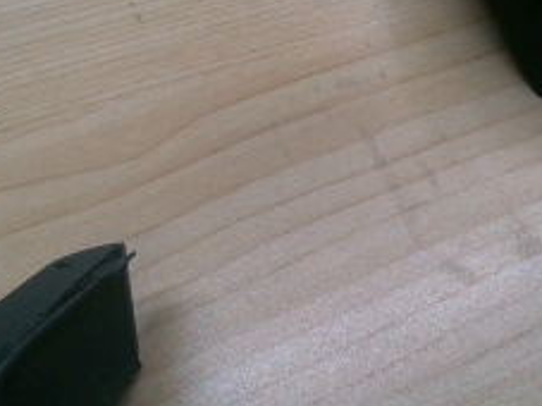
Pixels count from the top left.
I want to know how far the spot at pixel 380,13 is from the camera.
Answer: 142 millimetres
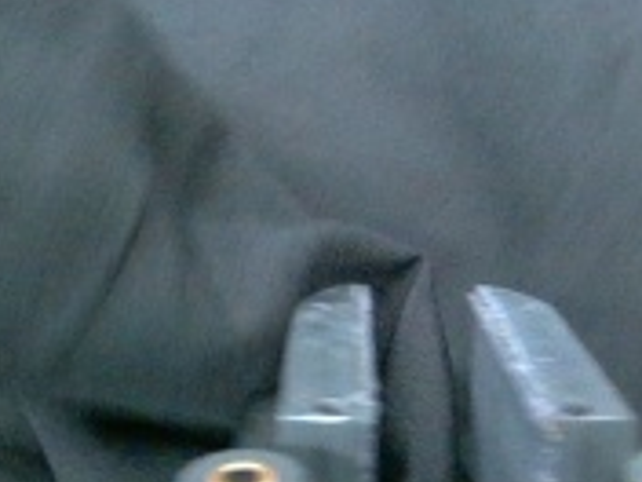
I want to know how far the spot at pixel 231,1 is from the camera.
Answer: 180 millimetres
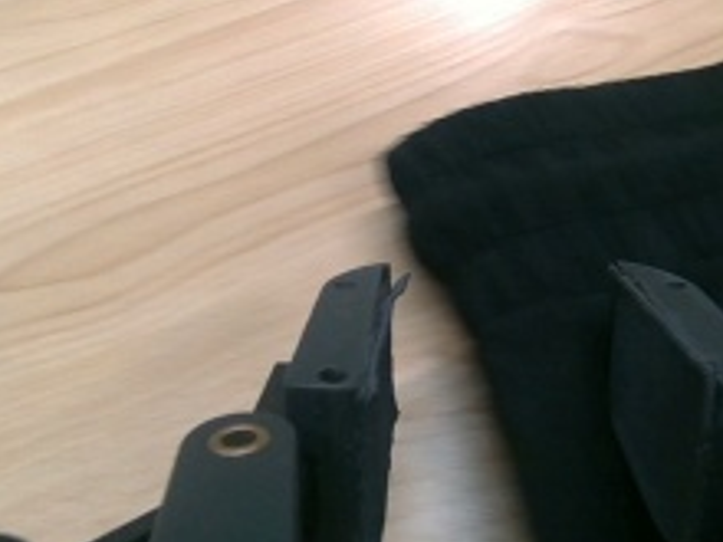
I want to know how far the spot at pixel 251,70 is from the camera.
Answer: 177 millimetres
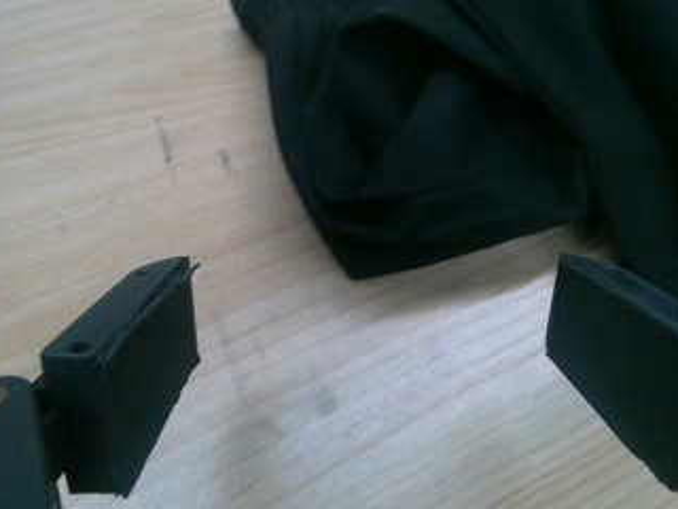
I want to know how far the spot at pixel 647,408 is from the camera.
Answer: 75 millimetres
